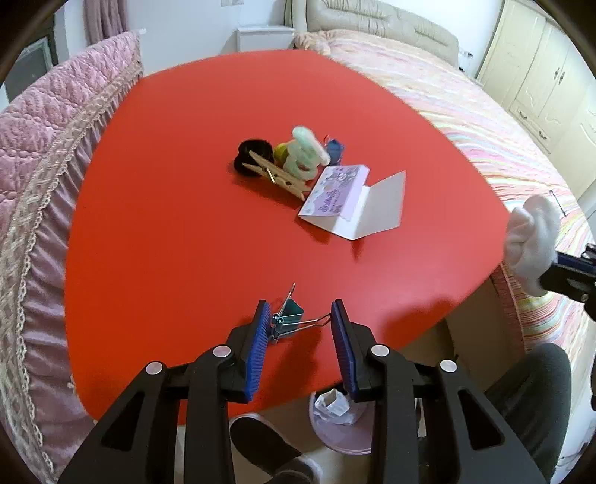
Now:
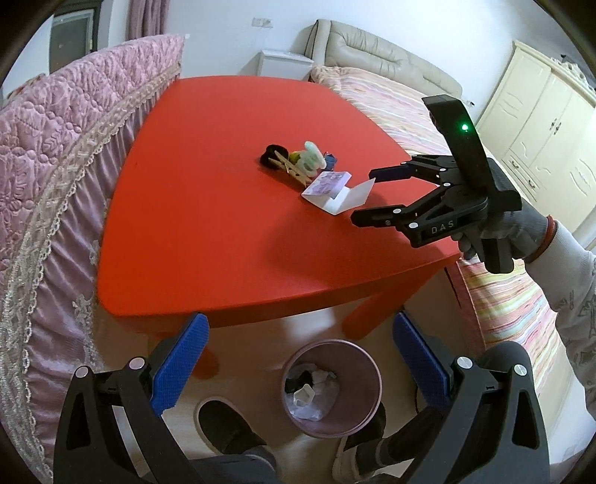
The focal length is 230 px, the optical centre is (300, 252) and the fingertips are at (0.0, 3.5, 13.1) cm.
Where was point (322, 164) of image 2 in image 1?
[323, 160]
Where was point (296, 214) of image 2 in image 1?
[294, 249]
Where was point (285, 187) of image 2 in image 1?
[272, 204]
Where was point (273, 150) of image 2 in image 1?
[248, 151]
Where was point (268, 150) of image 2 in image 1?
[242, 151]
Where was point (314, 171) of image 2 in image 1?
[312, 170]
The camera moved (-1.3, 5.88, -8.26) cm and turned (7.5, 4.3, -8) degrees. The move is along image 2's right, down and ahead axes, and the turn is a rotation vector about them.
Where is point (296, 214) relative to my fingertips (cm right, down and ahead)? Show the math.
Same point in image 1: (294, 249)
Lens distortion: small
With the camera's turn undone = (294, 249) rotated by (-7.5, -4.3, 8) degrees = (275, 277)
Parallax in y = 277 - 214 = 63 px
Pixels from centre = 277 - 252 = 25 px
Depth = (focal length * move down - pixels from centre * move ahead) / parallax = (230 * 5.88 - 25 * (-8.26)) / 63 = (1352.4 - (-206.5)) / 63 = 1558.9 / 63 = 24.7 cm
Right of the camera = (x - centre x) * depth / focal length = (296 - 300) * 24.7 / 230 = -0.4 cm
Down from the camera = (y - centre y) * depth / focal length = (214 - 252) * 24.7 / 230 = -4.1 cm
From the fingertips = (right, down, depth) - fingertips = (-0.4, -4.1, 24.7) - (0.0, 3.5, 13.1) = (-0.4, -7.6, 11.6) cm
Would closing now pinch that exact spot? no
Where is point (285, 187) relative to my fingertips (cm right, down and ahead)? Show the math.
Same point in image 1: (272, 204)
Lens distortion: small
With the camera's turn undone = (272, 204) rotated by (-7.5, -4.3, 8) degrees = (260, 230)
Parallax in y = 230 - 187 = 43 px
Pixels from centre = 230 - 252 = -22 px
Depth = (focal length * move down - pixels from centre * move ahead) / parallax = (230 * 5.88 - (-22) * (-8.26)) / 43 = (1352.4 - 181.72) / 43 = 1170.68 / 43 = 27.2 cm
Right of the camera: about -1.9 cm
Down from the camera: about -7.9 cm
From the fingertips = (right, down, depth) - fingertips = (-1.9, -7.9, 27.2) - (0.0, 3.5, 13.1) = (-1.9, -11.4, 14.1) cm
Would closing now pinch that exact spot? no
